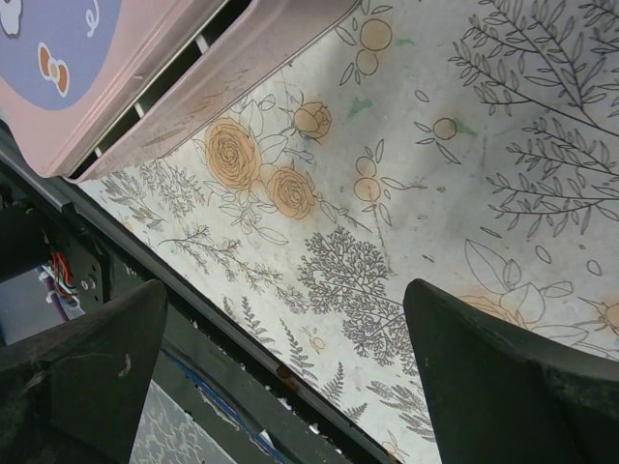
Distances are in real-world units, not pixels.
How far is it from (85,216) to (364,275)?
278 millimetres

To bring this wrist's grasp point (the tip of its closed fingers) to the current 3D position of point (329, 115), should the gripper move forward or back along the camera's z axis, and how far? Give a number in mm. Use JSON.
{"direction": "forward", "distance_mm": 31}

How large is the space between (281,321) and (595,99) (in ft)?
0.610

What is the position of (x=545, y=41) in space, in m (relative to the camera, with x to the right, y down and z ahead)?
(0.071, -0.058, 0.129)

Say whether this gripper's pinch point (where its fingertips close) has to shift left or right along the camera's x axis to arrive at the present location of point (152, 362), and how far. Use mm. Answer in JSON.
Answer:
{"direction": "left", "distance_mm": 42}

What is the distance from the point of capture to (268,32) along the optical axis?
138mm

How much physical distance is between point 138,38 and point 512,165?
13.1 cm

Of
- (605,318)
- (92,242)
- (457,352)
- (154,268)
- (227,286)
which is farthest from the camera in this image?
(92,242)

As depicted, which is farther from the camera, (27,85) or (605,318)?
(27,85)

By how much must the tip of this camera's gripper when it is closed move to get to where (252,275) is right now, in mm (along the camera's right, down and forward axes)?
(-26, 6, 102)

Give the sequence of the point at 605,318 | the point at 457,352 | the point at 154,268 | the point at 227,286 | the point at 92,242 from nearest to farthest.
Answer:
the point at 457,352 < the point at 605,318 < the point at 227,286 < the point at 154,268 < the point at 92,242

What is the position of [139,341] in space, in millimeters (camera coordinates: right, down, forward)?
(-49, 32, 118)

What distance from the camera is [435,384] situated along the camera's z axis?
121 mm

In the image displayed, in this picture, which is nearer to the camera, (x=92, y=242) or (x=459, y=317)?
(x=459, y=317)

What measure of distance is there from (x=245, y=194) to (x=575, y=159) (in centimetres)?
15.1

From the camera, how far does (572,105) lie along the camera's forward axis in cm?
13.2

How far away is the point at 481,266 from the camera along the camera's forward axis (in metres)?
0.169

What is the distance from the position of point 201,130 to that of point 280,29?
0.326 ft

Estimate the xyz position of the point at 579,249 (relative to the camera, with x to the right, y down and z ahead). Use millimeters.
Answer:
(92, 6, 147)

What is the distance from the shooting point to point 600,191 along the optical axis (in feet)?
0.450

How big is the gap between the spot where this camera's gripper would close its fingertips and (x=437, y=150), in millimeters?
77

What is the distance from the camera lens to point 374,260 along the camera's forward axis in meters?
0.196

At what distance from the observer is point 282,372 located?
280 millimetres

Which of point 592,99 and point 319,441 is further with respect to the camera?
point 319,441

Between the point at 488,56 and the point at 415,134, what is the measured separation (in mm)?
36

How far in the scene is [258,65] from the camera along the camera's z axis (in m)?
0.164

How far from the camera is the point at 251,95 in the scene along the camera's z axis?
0.199m
